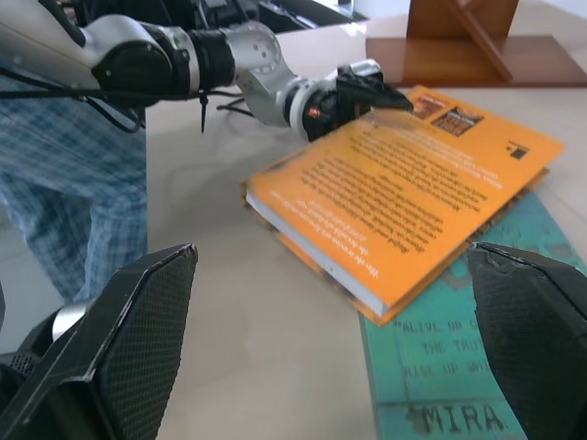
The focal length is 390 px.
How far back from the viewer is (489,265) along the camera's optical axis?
0.293 feet

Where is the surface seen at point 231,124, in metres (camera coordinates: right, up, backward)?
(-0.080, 0.124, -0.504)

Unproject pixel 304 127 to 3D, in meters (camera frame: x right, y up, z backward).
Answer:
(0.012, 0.099, -0.415)

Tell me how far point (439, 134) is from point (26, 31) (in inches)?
13.86

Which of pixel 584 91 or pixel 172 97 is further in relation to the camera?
pixel 584 91

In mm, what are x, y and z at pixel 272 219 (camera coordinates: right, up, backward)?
(-17, 1, -318)

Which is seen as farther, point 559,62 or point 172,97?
point 559,62

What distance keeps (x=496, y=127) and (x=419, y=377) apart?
254 mm

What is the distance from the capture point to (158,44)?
0.35m

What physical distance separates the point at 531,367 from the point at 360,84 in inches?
13.71

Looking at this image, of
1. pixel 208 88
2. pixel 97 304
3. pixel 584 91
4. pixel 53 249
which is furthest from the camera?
pixel 53 249

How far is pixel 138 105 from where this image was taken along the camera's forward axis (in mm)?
364

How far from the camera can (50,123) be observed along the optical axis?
0.59 meters

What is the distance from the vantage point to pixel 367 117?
39.3cm

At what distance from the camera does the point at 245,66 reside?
1.327 ft

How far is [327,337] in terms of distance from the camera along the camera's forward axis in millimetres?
288

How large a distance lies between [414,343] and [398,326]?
0.049ft

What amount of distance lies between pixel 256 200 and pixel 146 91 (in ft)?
0.48

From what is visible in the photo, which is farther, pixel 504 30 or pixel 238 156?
pixel 504 30

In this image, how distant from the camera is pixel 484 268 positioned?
9.2 cm

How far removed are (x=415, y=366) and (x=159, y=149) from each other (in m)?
0.38

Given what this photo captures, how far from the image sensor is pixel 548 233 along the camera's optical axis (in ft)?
1.02

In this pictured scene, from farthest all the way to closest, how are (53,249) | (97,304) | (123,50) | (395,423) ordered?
(53,249)
(123,50)
(395,423)
(97,304)
